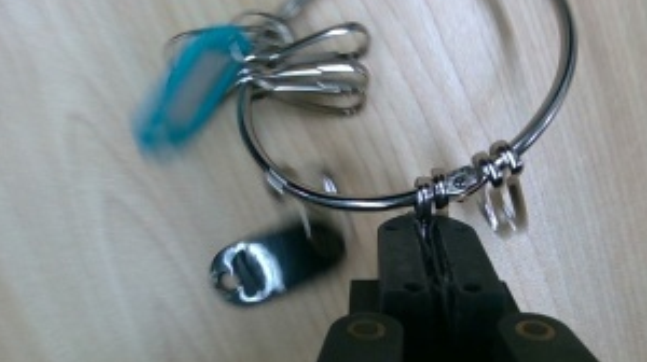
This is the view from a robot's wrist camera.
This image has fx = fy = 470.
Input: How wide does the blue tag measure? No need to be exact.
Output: 2 centimetres
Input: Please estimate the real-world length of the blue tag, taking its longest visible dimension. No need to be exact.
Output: 5 centimetres
